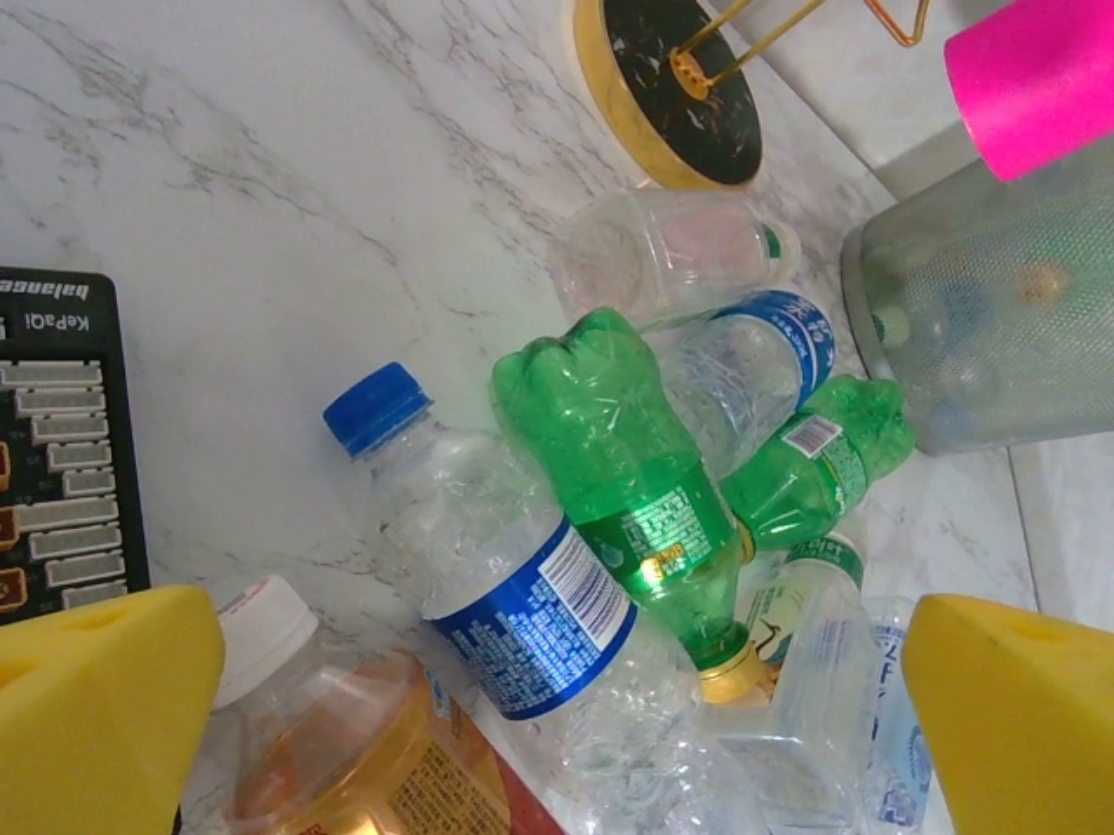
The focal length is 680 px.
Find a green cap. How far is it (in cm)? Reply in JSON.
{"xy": [832, 548], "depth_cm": 34.9}
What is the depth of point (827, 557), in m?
0.343
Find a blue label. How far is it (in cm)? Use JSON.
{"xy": [543, 634], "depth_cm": 19.9}
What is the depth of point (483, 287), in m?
0.289
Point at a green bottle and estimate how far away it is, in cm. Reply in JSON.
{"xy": [582, 400], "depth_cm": 24.5}
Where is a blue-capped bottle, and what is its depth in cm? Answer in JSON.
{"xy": [594, 688], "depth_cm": 20.4}
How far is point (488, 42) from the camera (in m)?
0.333
